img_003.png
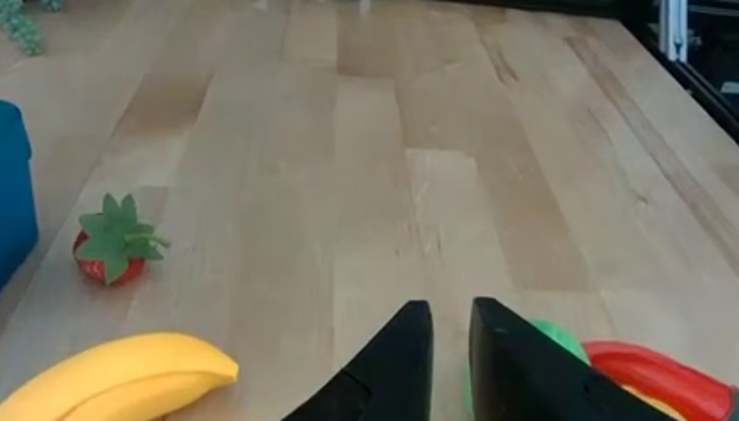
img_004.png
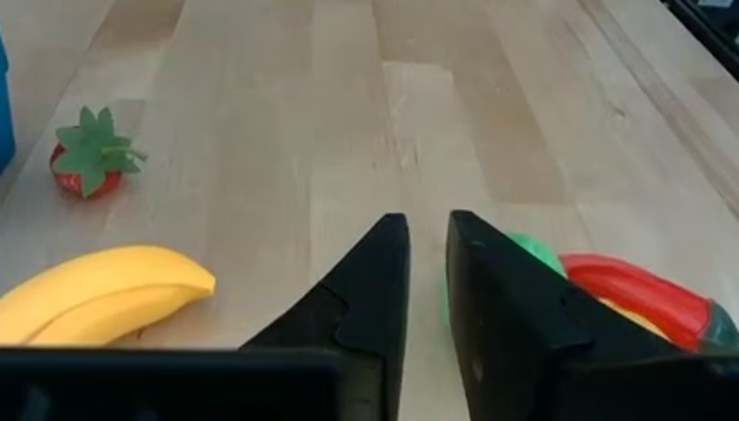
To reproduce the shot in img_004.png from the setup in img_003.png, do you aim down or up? Down
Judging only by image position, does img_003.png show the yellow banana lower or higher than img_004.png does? Lower
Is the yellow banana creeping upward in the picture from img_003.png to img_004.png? Yes
